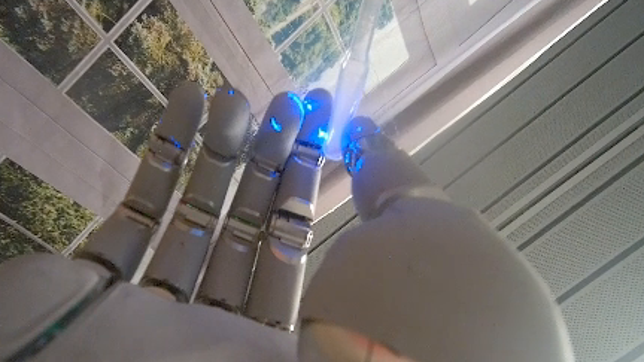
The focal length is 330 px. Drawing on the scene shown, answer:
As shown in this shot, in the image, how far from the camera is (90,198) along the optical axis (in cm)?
62.0

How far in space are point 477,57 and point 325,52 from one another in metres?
0.377

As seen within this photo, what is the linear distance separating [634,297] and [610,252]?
144 mm

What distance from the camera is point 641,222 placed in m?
1.257

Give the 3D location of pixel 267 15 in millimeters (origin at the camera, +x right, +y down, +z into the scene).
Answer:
(-103, -269, 624)

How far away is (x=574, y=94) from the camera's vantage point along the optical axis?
1.665 meters

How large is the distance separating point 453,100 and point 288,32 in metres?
0.430

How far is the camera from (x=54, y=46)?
496 millimetres

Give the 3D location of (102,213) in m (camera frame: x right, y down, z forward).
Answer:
(-0.469, 0.063, 0.643)

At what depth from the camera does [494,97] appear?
5.915 feet

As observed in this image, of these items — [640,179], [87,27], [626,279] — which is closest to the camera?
[87,27]

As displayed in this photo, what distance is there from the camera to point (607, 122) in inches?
60.06

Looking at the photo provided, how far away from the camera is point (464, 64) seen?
0.855 meters

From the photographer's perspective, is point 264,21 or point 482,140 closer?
point 264,21

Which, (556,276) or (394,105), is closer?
(394,105)

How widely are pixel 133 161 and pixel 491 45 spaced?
0.821m

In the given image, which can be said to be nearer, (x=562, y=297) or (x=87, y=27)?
(x=87, y=27)

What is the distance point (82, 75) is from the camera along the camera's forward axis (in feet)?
1.734

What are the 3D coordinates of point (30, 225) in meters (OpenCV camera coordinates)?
(-0.593, 0.081, 0.588)

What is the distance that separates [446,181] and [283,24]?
3.955 ft

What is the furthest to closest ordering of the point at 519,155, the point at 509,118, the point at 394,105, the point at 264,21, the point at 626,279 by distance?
the point at 509,118 → the point at 519,155 → the point at 626,279 → the point at 394,105 → the point at 264,21

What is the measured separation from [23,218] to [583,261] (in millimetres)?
1592

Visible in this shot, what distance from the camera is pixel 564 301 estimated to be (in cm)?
116.8
